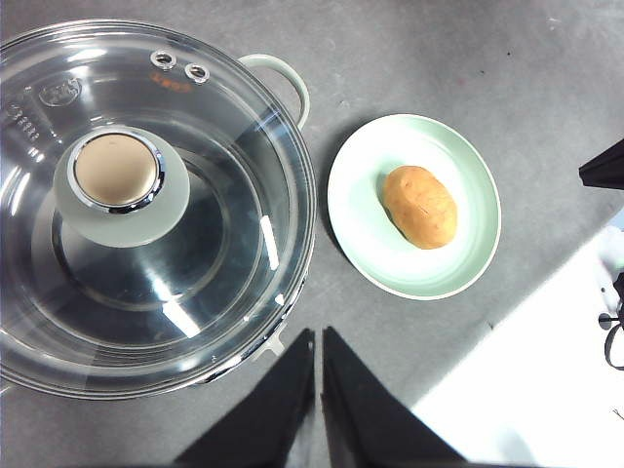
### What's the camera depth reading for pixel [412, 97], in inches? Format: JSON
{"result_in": 20.9}

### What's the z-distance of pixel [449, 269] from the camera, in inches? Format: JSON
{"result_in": 19.3}

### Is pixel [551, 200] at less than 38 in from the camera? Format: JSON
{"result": true}

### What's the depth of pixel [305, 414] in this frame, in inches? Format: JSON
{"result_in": 3.7}

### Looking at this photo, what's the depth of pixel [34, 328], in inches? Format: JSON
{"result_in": 11.5}

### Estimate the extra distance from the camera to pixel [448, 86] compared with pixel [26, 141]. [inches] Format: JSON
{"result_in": 9.1}

